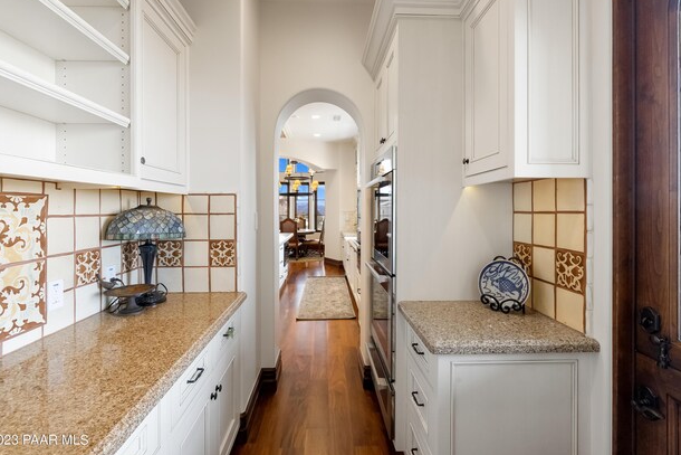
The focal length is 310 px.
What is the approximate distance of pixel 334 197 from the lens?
7933 mm

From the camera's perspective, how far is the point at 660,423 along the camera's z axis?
1.01 m

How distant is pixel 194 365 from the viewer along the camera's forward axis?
1.23 metres

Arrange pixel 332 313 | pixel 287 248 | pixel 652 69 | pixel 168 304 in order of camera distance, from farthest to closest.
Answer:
pixel 287 248
pixel 332 313
pixel 168 304
pixel 652 69

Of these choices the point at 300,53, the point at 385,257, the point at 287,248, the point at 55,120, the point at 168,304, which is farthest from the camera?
the point at 287,248

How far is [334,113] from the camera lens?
5.22 m

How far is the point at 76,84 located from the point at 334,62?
69.2 inches

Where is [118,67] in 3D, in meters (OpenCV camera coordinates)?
(-0.93, -0.67, 1.29)

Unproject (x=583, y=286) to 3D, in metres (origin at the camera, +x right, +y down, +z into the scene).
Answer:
(0.97, 0.24, 1.28)

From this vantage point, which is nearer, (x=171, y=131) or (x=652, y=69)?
(x=652, y=69)

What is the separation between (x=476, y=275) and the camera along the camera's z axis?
175 centimetres

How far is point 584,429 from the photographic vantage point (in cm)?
126

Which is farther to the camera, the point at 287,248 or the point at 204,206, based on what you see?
the point at 287,248

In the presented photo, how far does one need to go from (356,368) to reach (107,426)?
2372 millimetres

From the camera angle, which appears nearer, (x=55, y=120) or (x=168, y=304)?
(x=55, y=120)

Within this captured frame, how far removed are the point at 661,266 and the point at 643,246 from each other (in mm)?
82

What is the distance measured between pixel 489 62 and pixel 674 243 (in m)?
0.98

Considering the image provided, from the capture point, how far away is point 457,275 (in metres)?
1.74

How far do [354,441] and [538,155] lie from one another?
1.90m

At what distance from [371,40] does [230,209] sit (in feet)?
4.80

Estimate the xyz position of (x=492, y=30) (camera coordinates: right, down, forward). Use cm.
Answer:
(68, -88, 140)

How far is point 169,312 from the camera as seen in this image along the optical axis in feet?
4.91

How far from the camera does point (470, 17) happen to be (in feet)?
5.25
